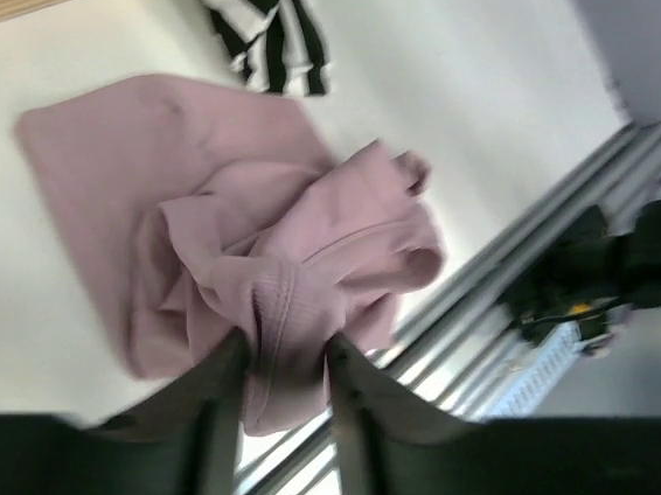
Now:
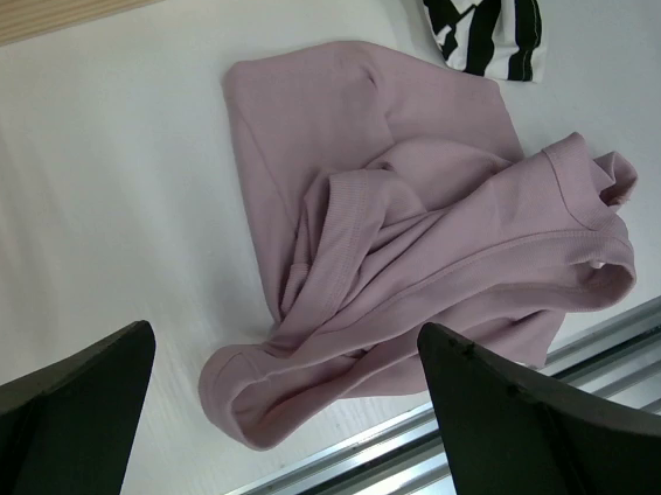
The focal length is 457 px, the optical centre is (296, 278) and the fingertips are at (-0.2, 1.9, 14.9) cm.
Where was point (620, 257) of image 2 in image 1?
[430, 239]
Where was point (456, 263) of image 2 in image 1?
[298, 270]
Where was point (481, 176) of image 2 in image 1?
[300, 188]
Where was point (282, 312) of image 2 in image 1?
[133, 362]
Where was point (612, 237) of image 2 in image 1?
[420, 224]
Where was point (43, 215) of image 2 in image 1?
out of view
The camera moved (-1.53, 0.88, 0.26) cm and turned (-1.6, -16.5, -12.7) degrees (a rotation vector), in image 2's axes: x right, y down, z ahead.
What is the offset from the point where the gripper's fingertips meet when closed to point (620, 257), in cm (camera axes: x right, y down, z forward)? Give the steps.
Same point in image 1: (430, 239)
Lens distortion: small, but the point shifts too little to triangulate reliably
Depth by eye ~ 29.1 cm
Right of the camera ~ 21.0 cm
Down from the camera ~ -1.4 cm
Offset = (right, down, depth) - fingertips = (21.0, -1.4, 29.1) - (-0.2, 1.9, 14.9) = (21.2, -3.3, 14.2) cm
If I closed now, would that point be between the fingertips? no
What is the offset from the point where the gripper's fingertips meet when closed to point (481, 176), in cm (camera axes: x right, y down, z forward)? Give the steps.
Same point in image 1: (300, 188)
Lens distortion: small
With the camera's turn undone = (300, 188) rotated by (1.6, 16.5, 12.7) degrees = (458, 188)
Shift in x = 458 - 481 = -23 px
Pixels from centre = 458 - 296 = 162 px
Depth = (focal length * move right - pixels from centre * move ahead) / shift = (457 * (-1.53) - 162 * 0.26) / (-23) = (-699.21 - 42.12) / (-23) = -741.33 / (-23) = 32.2 cm
Right of the camera ~ 13.2 cm
Down from the camera ~ -7.2 cm
Offset = (right, down, depth) - fingertips = (13.2, -7.2, 32.2) - (-0.2, 1.9, 14.9) = (13.4, -9.1, 17.3) cm
If I closed now, would that point be between the fingertips? no
